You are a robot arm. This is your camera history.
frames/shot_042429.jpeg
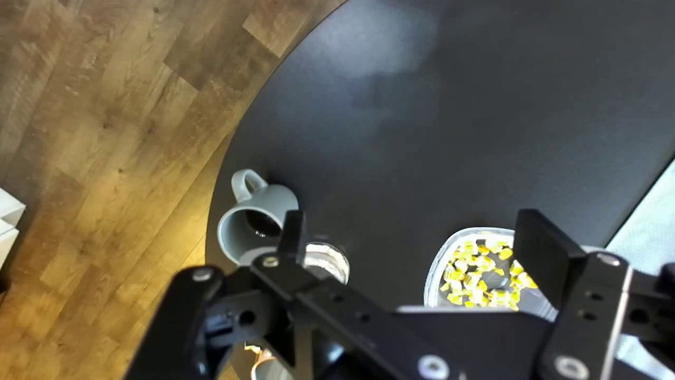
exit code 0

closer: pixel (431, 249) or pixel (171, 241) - pixel (431, 249)
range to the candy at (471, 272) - 0.55 m
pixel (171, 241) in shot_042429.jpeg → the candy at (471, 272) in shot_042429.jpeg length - 1.30 m
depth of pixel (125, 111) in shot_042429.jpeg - 1.36 m
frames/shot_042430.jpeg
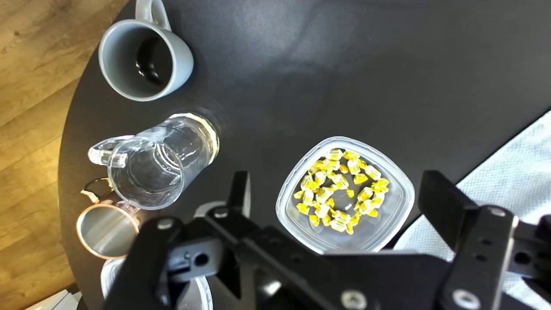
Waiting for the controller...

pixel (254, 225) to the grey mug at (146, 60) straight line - 0.39 m
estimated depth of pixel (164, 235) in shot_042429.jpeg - 1.52 m
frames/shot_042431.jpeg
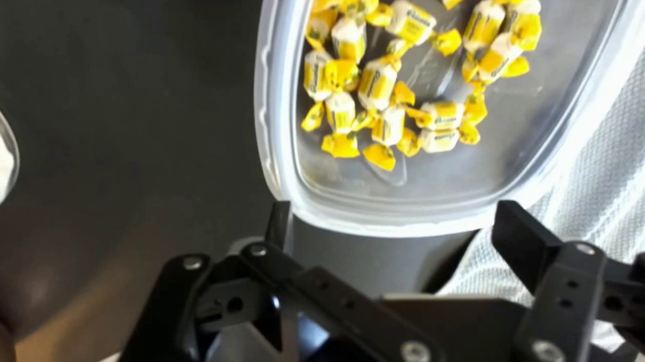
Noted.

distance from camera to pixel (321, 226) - 0.19 m
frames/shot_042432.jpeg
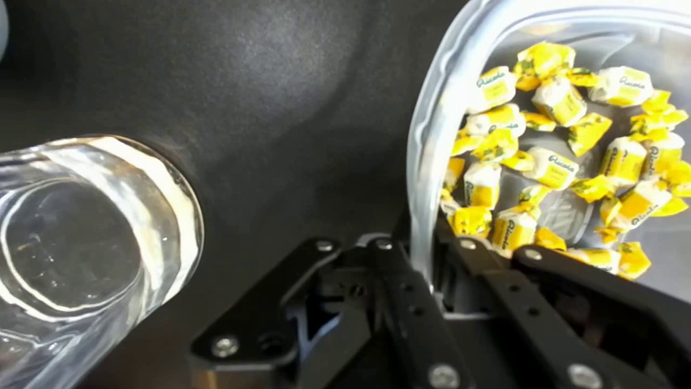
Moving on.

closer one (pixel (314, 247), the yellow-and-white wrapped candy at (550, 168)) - pixel (314, 247)
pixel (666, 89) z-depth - 0.18 m
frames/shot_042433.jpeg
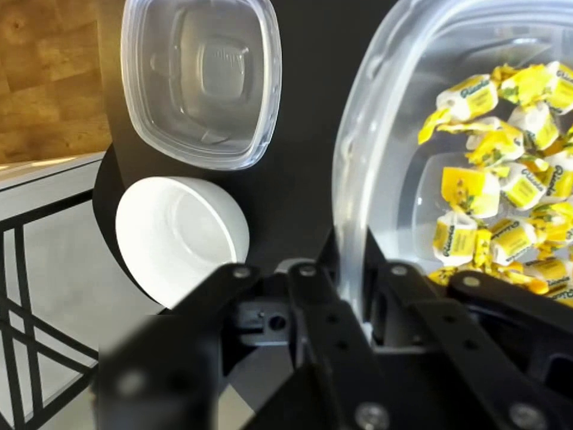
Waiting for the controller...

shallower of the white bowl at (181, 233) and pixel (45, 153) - the white bowl at (181, 233)
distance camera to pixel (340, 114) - 0.41 m
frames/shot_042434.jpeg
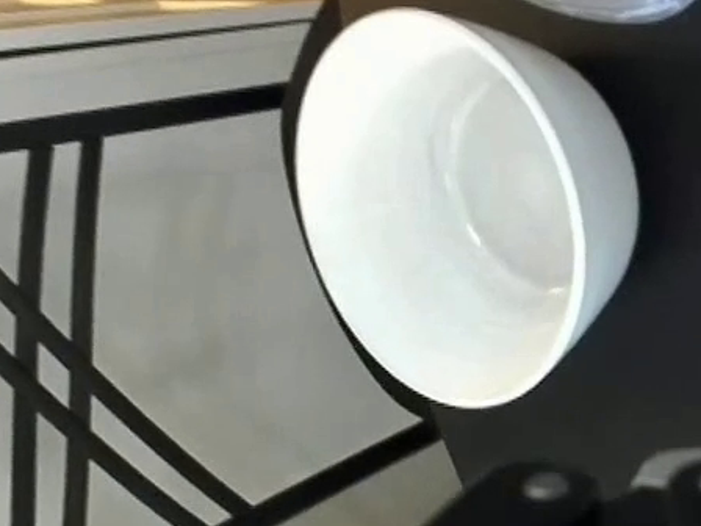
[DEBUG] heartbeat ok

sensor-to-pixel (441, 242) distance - 0.53 m
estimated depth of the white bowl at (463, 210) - 0.53 m
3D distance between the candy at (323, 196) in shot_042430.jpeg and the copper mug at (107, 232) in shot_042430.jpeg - 0.31 m
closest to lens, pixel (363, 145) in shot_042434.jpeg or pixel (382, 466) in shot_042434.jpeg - pixel (363, 145) in shot_042434.jpeg
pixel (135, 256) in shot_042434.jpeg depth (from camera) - 1.18 m
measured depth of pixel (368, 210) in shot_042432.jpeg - 0.21 m
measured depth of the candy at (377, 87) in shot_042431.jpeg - 0.19 m
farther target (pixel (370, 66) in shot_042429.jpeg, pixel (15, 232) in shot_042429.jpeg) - pixel (15, 232) in shot_042429.jpeg
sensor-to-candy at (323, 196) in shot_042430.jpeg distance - 0.49 m
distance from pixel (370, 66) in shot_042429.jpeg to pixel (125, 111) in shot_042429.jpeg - 1.19 m
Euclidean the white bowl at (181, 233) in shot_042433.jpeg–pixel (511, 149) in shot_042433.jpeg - 0.41 m
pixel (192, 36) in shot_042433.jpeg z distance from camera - 0.44 m
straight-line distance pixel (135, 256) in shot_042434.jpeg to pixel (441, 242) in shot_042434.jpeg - 0.69 m
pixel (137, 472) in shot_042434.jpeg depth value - 1.12 m
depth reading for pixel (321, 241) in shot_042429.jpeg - 0.58 m
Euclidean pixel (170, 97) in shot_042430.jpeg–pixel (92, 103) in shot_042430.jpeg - 0.12 m
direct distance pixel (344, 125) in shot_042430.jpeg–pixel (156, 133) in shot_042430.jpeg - 0.26 m
